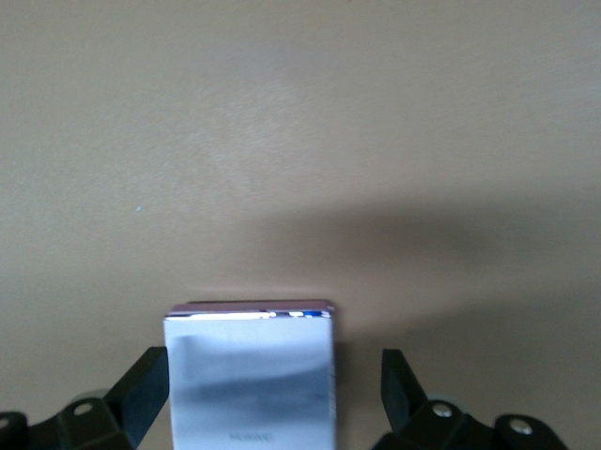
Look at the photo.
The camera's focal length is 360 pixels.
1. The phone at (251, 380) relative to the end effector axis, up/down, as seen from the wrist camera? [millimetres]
6 millimeters down
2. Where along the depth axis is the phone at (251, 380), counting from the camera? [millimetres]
156 millimeters
